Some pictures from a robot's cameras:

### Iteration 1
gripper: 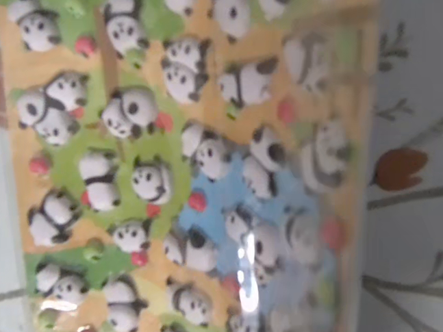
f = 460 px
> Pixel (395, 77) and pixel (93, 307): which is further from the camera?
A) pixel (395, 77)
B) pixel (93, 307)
B

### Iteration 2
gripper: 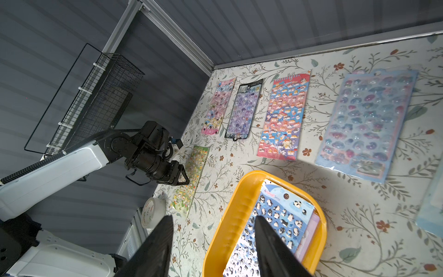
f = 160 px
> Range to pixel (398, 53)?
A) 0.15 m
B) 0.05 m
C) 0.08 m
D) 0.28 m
D
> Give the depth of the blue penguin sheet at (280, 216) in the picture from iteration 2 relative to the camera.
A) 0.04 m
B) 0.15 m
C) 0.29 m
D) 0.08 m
C
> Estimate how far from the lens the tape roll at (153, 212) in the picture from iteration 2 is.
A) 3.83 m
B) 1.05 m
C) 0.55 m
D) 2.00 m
C
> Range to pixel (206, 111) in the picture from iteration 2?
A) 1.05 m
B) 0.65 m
B
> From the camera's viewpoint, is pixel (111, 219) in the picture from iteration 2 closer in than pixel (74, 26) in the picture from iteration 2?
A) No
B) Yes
A
